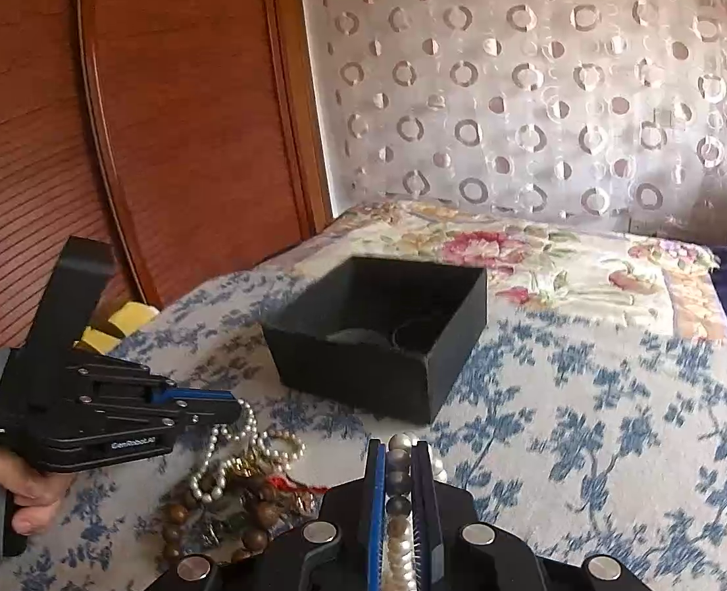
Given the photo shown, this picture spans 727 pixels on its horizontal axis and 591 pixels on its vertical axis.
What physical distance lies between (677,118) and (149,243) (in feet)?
7.09

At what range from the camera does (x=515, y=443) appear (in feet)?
0.73

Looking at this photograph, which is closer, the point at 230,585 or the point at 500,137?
the point at 230,585

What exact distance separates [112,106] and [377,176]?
5.607 ft

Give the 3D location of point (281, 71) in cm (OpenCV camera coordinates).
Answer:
(-29.9, -79.6, 125.5)

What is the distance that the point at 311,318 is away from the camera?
0.33 m

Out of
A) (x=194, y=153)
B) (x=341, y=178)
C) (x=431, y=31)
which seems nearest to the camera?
(x=194, y=153)

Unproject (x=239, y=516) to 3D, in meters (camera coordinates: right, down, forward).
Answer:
(-0.074, 0.124, 0.200)

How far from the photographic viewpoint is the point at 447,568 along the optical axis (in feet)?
0.21

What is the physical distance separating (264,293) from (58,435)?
336mm

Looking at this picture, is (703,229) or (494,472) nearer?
(494,472)

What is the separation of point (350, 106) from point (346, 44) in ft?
1.28

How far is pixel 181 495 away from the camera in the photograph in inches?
8.81

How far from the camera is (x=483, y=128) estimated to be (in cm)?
190.7

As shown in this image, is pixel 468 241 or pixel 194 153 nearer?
pixel 194 153

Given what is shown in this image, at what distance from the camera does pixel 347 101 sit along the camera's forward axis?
217.6 centimetres

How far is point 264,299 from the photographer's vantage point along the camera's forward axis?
45.8 cm

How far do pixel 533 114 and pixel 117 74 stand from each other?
5.790ft

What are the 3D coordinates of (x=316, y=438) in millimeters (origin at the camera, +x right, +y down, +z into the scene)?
(-32, 93, 255)

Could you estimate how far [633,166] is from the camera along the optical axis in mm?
1594

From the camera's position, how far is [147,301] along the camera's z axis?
957mm

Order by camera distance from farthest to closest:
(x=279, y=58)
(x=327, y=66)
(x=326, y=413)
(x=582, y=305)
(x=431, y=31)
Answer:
(x=327, y=66) > (x=431, y=31) > (x=279, y=58) > (x=582, y=305) > (x=326, y=413)

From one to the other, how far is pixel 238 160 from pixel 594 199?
1648mm
